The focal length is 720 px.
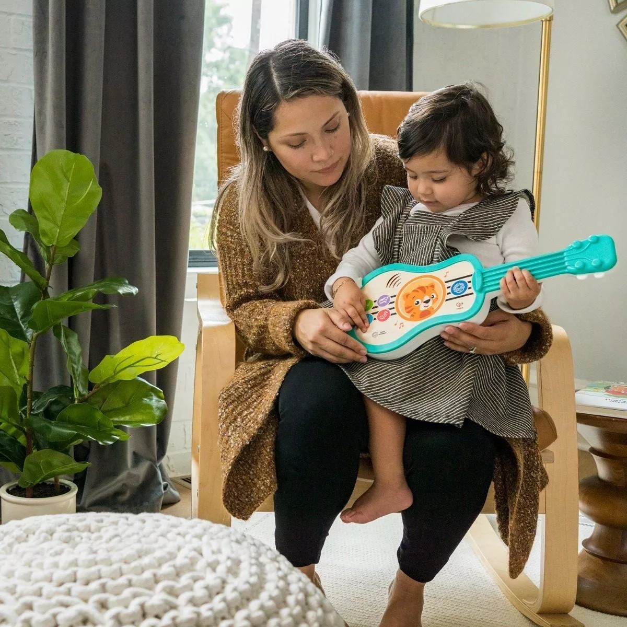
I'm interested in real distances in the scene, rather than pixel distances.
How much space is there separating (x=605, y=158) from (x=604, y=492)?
1312 millimetres

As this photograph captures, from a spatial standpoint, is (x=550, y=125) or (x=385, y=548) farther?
(x=550, y=125)

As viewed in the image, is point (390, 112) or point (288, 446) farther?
point (390, 112)

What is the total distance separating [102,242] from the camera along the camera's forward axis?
177cm

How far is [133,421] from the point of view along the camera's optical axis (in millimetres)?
1444

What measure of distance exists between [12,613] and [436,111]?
3.05 ft

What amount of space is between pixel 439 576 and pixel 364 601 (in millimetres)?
205

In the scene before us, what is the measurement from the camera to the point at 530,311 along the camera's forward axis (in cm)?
112

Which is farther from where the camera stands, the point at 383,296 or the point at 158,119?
the point at 158,119

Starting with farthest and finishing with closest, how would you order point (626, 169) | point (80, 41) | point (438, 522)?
point (626, 169)
point (80, 41)
point (438, 522)

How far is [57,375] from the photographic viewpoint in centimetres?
175

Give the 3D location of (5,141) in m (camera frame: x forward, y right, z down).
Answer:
(1.73, -0.74, -0.41)

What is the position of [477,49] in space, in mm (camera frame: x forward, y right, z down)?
(2420, 550, -887)

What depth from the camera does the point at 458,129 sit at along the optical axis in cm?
116

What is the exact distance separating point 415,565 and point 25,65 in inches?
56.2

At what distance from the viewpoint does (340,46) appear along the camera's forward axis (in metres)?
2.10

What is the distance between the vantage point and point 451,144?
1.15m

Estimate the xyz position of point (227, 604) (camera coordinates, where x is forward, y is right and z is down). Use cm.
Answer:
(61, -7, 25)

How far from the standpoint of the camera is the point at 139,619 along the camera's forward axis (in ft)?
1.90

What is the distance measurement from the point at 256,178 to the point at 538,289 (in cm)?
58

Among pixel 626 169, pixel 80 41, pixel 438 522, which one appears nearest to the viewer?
pixel 438 522

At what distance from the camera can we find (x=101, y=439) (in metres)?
1.40

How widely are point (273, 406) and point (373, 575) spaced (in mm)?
631
